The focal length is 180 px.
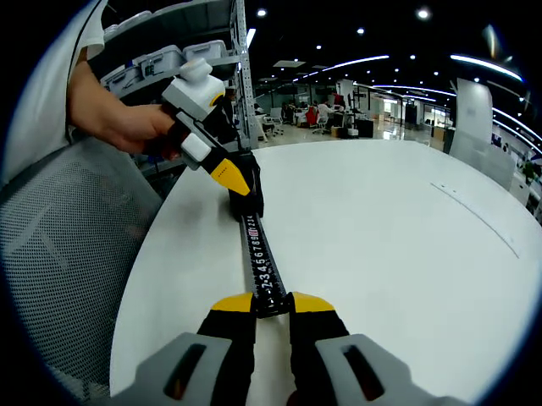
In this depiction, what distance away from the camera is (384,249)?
0.17m

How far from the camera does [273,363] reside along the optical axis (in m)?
0.09

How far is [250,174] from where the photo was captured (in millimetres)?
229

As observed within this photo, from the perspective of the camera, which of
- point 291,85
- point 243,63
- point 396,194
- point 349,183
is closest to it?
point 396,194

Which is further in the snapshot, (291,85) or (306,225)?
(291,85)

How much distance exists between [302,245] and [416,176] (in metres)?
0.36

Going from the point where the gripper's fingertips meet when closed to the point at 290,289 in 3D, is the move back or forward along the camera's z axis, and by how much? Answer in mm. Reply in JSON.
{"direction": "forward", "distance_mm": 20}

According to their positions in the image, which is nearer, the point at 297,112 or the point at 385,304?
the point at 385,304

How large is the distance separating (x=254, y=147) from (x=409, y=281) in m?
1.03

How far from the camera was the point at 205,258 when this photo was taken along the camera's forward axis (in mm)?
185

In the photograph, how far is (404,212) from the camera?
219 mm

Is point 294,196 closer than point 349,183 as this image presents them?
Yes

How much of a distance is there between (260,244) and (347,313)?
0.349 feet

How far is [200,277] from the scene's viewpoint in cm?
16.2

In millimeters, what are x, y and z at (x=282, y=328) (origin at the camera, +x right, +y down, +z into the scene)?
(6, 91, 114)

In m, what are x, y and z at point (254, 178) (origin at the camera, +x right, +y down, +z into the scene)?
(-0.026, -0.041, 0.230)

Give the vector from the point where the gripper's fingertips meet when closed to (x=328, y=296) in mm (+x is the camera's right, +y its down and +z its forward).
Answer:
(41, 12, 9)

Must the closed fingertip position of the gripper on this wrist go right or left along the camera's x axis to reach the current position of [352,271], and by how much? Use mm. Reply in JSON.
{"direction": "right", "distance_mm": 71}

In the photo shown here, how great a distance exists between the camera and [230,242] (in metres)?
0.21

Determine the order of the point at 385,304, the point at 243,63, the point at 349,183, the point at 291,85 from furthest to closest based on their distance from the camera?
1. the point at 291,85
2. the point at 243,63
3. the point at 349,183
4. the point at 385,304

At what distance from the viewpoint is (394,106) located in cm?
438.0

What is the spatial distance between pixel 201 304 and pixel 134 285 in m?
0.10

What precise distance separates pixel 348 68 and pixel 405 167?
6487mm

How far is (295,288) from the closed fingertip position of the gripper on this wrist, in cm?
2.6

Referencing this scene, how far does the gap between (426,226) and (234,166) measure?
275 millimetres

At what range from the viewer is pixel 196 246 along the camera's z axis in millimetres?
203

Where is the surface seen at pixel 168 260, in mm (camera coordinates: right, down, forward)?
(-128, 62, 184)
